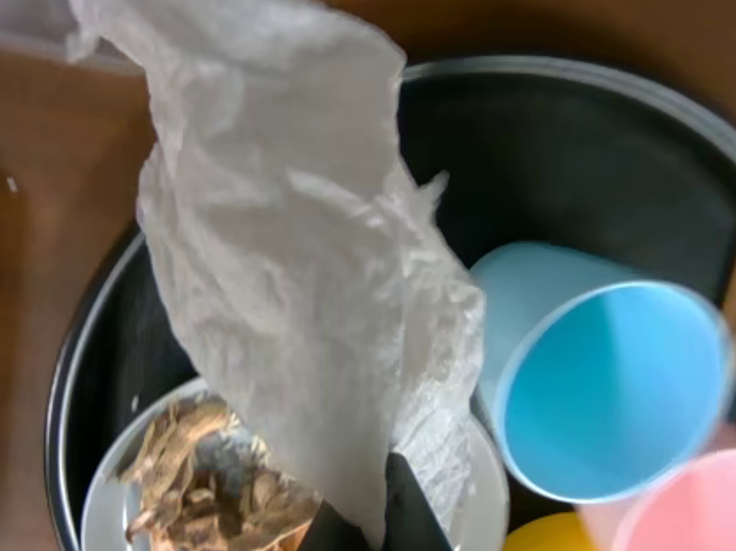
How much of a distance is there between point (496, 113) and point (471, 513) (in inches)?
7.44

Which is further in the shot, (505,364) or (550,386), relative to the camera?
(550,386)

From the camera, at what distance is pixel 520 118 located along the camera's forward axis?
0.230 metres

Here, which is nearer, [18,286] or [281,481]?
[18,286]

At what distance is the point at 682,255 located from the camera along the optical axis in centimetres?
25.7

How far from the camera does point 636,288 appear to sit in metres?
0.195

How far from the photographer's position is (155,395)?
0.243 meters

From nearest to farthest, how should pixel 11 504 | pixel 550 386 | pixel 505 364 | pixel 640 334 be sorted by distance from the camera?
pixel 505 364 < pixel 640 334 < pixel 550 386 < pixel 11 504

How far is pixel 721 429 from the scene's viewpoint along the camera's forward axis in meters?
0.203

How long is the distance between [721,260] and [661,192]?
0.049 metres

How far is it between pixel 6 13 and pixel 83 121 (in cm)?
4.1

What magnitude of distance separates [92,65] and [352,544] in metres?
0.204

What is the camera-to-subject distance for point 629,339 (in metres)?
0.214

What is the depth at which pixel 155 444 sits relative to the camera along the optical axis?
0.795 feet

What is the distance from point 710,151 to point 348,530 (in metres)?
0.239

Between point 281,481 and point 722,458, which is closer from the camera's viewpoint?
point 722,458

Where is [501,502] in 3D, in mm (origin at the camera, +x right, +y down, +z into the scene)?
(63, 108, 266)

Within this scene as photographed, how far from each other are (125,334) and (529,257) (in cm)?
16.4

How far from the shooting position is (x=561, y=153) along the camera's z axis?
0.775ft

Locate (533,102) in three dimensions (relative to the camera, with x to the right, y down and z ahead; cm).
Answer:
(6.7, -7.0, 22.8)

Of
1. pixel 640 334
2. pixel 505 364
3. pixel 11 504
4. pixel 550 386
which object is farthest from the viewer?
pixel 11 504

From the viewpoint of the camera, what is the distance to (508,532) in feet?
0.964

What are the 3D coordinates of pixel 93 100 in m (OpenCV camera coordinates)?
(-0.101, -0.064, 0.212)
